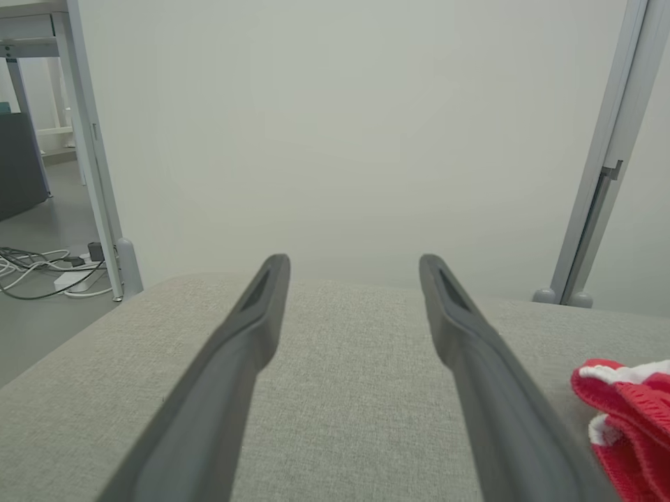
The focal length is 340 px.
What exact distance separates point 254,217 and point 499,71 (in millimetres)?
559

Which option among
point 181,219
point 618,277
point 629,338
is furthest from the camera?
point 181,219

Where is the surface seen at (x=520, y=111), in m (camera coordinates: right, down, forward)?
(0.319, -0.241, 0.555)

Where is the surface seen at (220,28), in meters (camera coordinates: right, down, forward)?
(-0.212, -0.414, 0.634)

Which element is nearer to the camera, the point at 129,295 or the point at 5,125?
the point at 129,295

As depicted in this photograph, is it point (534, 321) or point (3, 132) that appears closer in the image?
point (534, 321)

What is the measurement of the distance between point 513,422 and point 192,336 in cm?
33.6

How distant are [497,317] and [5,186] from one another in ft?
7.405

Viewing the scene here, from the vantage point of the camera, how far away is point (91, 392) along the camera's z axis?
0.929ft

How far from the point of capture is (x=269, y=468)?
218 millimetres

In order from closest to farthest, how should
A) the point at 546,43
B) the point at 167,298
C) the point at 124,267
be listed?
the point at 167,298
the point at 546,43
the point at 124,267

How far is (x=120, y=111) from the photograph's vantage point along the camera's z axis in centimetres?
76.1

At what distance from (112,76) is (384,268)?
705 millimetres

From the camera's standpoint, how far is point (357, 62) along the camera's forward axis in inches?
23.39

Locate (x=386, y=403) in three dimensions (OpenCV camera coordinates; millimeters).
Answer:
(39, 114, 256)

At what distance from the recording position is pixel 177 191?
0.804 m

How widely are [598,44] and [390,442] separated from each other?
0.648 m

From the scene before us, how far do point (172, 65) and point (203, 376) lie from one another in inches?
31.19

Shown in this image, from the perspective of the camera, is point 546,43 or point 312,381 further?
point 546,43

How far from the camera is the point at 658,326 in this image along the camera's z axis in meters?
0.346

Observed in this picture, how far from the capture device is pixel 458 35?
1.758 feet

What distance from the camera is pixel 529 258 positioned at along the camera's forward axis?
65.2 cm

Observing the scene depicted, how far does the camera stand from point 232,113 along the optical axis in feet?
2.278
